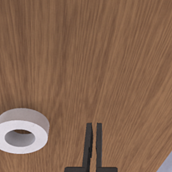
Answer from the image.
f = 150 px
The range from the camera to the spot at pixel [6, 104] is 17.9cm.
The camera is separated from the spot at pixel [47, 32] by 13.9cm.
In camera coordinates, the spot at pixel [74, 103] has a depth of 18.7cm.
